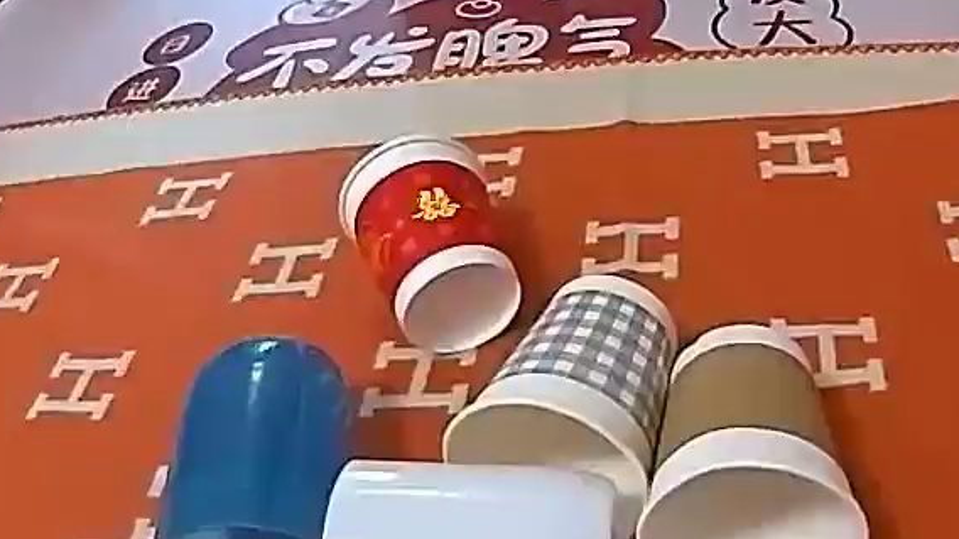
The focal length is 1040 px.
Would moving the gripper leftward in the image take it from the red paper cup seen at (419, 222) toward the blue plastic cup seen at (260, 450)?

Yes.

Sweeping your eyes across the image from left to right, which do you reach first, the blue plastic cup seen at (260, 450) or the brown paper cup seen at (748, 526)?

The blue plastic cup.

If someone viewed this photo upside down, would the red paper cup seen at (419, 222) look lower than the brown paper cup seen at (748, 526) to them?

Yes.

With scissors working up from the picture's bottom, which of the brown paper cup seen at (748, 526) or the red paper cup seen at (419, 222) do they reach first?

The brown paper cup.

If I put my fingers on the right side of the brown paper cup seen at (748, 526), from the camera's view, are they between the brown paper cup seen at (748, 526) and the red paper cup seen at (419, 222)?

No.

